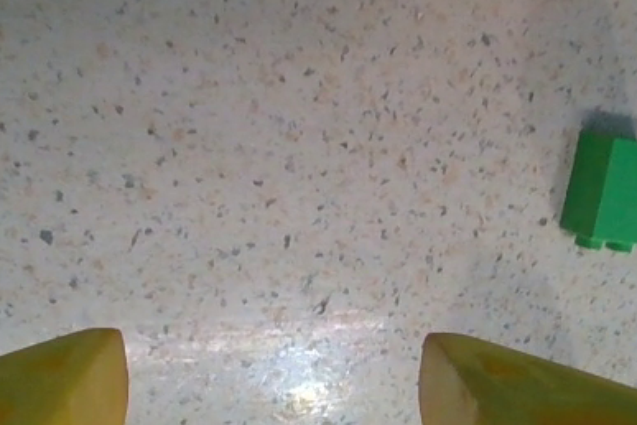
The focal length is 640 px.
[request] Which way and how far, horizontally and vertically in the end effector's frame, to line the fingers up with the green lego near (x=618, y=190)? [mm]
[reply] 125 right, 51 down
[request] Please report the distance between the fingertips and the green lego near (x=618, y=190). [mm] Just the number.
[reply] 188
